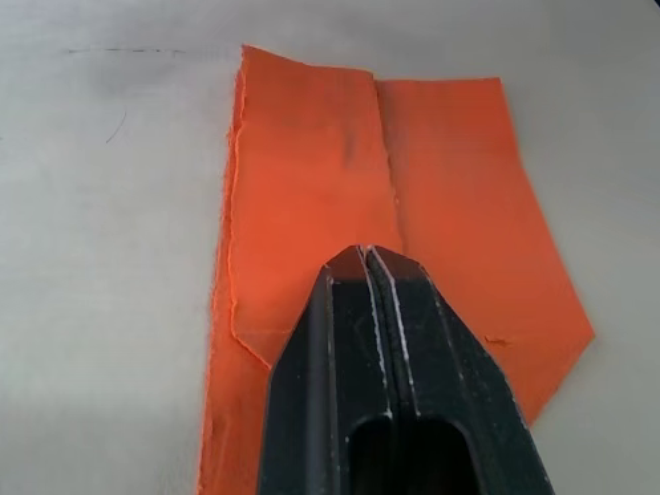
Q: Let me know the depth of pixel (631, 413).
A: 0.097 m.
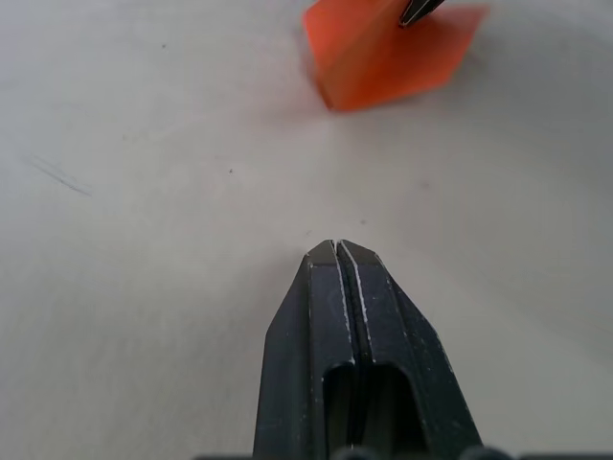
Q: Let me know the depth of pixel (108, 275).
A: 0.108 m.
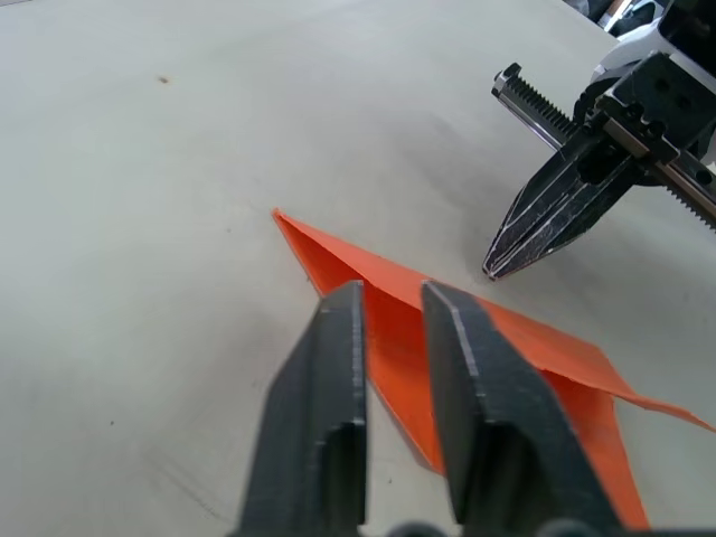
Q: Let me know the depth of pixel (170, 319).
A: 0.133 m.
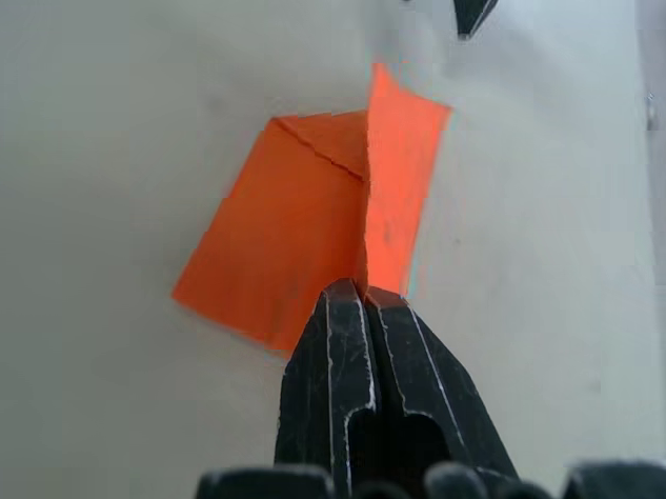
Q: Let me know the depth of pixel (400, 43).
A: 0.203 m.
